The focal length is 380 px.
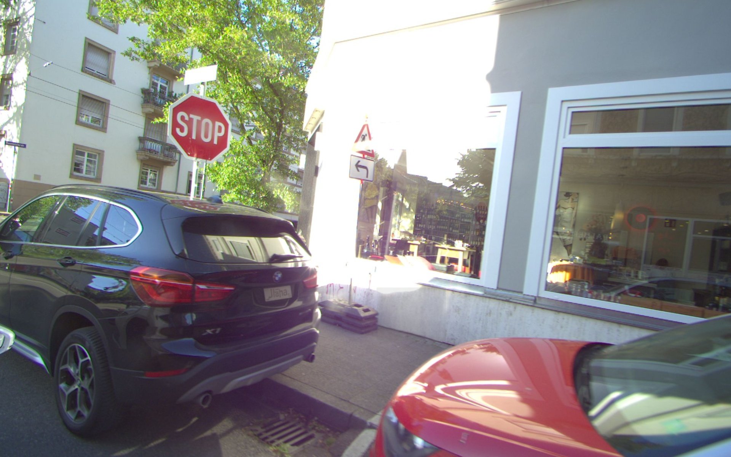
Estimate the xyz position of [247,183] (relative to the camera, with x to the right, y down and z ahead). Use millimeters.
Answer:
(-4055, -1792, 12762)

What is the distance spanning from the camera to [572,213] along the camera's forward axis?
8.99 metres

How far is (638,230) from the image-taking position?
8.37 m

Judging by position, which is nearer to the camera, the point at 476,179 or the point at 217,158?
the point at 217,158

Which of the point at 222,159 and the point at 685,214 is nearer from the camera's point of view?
the point at 222,159

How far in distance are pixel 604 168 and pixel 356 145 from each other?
546cm

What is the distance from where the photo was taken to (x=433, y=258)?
39.6 ft

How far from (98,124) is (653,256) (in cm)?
3007

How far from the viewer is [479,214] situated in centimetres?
1516

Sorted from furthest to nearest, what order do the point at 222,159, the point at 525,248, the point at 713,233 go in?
the point at 713,233 > the point at 222,159 > the point at 525,248

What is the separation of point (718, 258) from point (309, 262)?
8.45 meters

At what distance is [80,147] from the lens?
923 inches

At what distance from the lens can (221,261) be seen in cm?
267

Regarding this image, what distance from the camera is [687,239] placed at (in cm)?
797

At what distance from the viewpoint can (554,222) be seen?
4.66m

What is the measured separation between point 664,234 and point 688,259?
0.64 m

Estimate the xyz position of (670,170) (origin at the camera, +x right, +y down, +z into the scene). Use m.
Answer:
(5.71, -1.24, 7.08)

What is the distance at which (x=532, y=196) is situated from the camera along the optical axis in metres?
4.75

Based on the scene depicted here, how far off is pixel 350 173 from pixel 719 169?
6605 millimetres

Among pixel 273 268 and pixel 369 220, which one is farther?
pixel 369 220

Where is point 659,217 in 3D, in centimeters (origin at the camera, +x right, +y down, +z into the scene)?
(636, -45, 818)

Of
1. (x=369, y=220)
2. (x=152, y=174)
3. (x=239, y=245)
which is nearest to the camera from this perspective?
(x=239, y=245)

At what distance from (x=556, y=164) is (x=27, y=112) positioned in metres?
27.4
